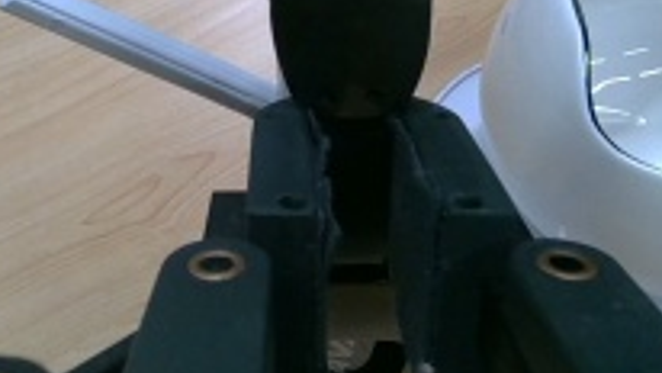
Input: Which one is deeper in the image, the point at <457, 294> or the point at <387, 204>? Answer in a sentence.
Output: Between the point at <457, 294> and the point at <387, 204>, the one that lies farther from the camera is the point at <387, 204>.
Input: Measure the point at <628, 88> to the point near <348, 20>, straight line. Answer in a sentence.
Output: Going straight from the point at <628, 88> to the point near <348, 20> covers 21.8 centimetres.
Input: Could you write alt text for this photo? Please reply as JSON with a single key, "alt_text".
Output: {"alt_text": "View down a dark robot gripper over a light wood-grain surface, with a glossy white rounded object on the right and a grey bar at the upper left."}
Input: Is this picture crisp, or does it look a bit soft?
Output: It looks soft and low in detail, with the dark parts showing little texture.
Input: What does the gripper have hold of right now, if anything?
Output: A dark, rounded piece sits at the far end of the jaws, but I can't tell whether it's being held or is part of the gripper.
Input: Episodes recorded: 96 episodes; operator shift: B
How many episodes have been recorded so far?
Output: So far, 96 episodes have been recorded.
